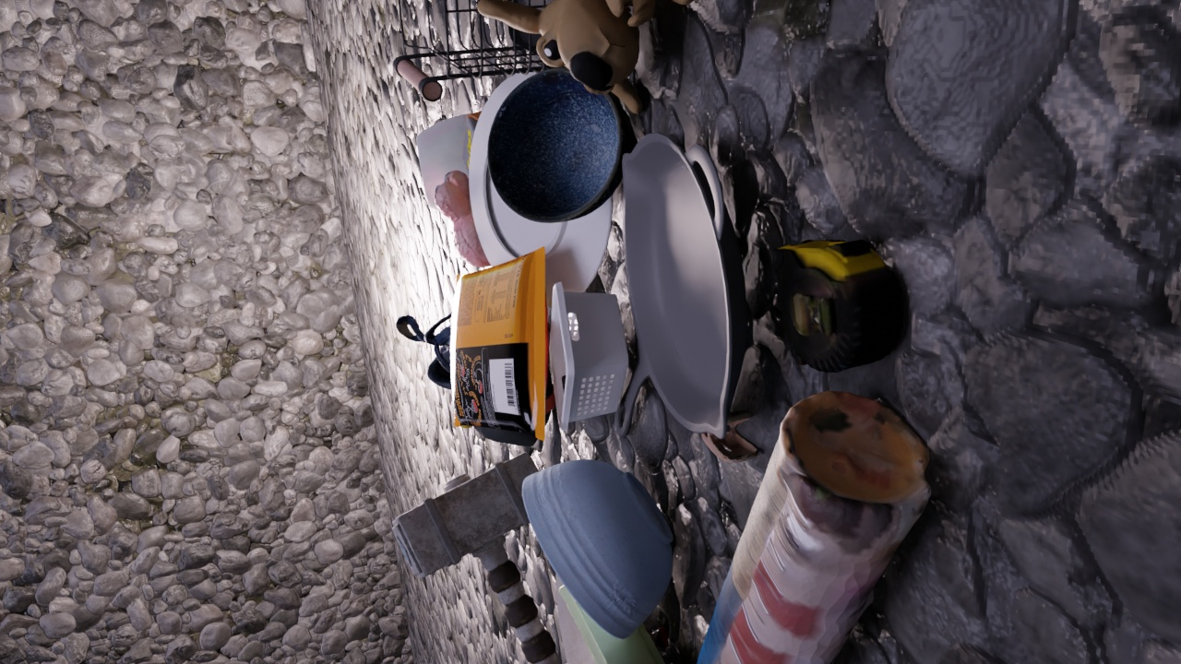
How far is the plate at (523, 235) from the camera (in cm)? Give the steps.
Endpoints: (486, 102), (585, 290)
Physical span ≈ 18.9 cm
Apparent span = √((585 − 486)² + (290 − 102)²) = 212 px
Focal length ≈ 850 px
Distance from the camera = focal length × physical span / apparent span = 850 × 18.9 / 212 = 75.8 cm
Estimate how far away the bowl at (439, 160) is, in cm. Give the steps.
Endpoints: (447, 118), (435, 204)
Physical span ≈ 9.9 cm
Apparent span = √((447 − 435)² + (204 − 118)²) = 87 px
Distance from the camera = focal length × physical span / apparent span = 850 × 9.9 / 87 = 96.7 cm
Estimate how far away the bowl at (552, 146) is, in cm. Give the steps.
Endpoints: (559, 69), (559, 222)
Physical span ≈ 11.7 cm
Apparent span = 222 − 69 = 153 px
Distance from the camera = focal length × physical span / apparent span = 850 × 11.7 / 153 = 65.0 cm
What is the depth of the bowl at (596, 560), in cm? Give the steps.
Endpoints: (541, 470), (640, 627)
Physical span ≈ 15.0 cm
Apparent span = √((640 − 541)² + (627 − 470)²) = 186 px
Distance from the camera = focal length × physical span / apparent span = 850 × 15.0 / 186 = 68.5 cm
